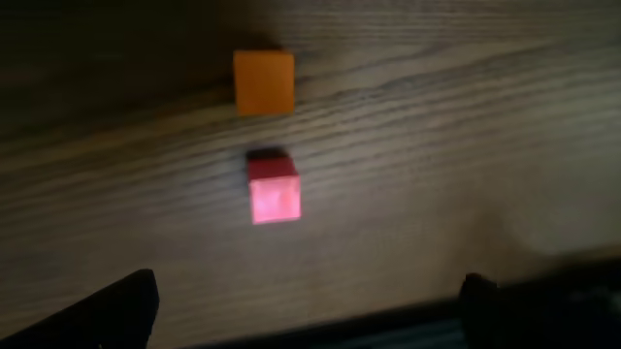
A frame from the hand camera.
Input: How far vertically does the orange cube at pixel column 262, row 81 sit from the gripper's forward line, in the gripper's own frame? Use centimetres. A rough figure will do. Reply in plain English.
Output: Go 5 cm up.
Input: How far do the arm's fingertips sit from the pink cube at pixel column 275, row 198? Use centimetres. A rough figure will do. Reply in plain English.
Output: Roughly 7 cm.
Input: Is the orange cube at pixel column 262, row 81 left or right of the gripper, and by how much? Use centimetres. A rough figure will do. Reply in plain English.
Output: 2 cm left, more or less.
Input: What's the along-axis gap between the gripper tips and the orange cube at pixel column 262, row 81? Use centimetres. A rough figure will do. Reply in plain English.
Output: Around 7 cm forward.
